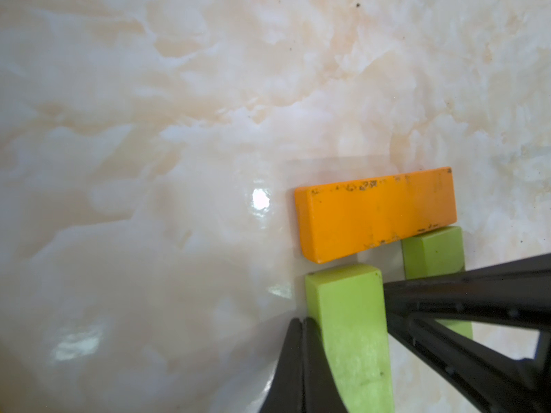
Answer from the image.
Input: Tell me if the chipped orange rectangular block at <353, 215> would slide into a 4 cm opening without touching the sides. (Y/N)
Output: Y
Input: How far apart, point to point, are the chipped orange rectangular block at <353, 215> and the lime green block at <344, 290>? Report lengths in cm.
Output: 2.7
